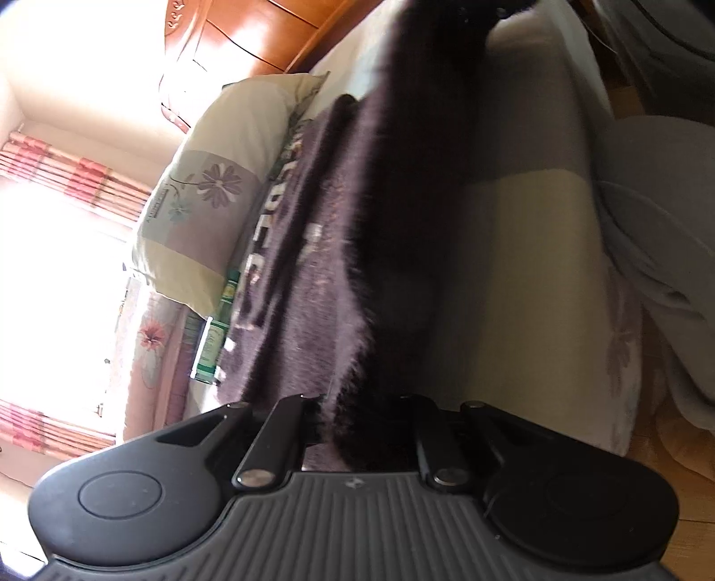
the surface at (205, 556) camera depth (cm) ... 4
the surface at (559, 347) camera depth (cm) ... 13
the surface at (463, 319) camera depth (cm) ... 18
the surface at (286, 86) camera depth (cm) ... 69
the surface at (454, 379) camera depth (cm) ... 17
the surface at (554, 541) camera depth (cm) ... 4
